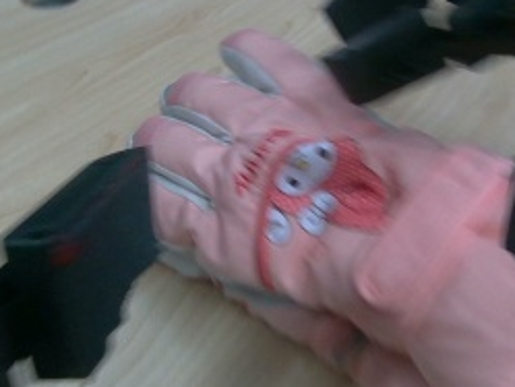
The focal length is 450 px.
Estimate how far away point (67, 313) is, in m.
0.06
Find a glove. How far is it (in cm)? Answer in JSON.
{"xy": [334, 216], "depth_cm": 16.0}
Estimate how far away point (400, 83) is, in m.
0.15
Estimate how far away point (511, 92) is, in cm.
34.4
